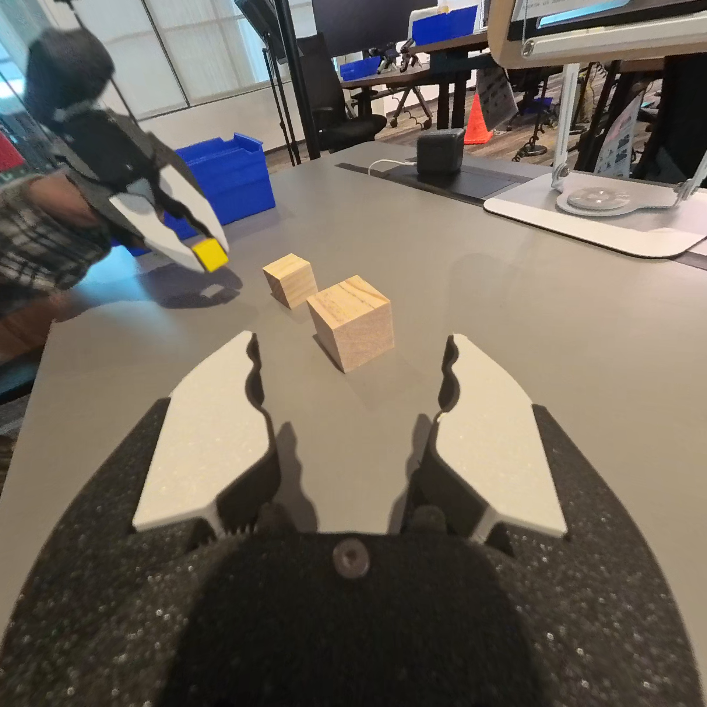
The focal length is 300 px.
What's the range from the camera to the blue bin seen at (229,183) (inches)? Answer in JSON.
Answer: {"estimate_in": 19.9}
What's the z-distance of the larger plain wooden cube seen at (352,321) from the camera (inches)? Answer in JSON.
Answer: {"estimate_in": 8.6}
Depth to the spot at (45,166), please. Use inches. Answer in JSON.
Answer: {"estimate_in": 113.2}
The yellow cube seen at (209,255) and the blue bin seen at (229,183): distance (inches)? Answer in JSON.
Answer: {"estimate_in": 10.9}
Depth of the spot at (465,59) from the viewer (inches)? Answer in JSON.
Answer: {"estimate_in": 65.7}
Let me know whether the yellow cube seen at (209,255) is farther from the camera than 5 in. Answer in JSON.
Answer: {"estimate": true}
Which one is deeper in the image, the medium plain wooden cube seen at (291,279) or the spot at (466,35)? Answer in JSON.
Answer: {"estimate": "spot at (466,35)"}
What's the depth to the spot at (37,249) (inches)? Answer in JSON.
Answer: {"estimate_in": 12.6}
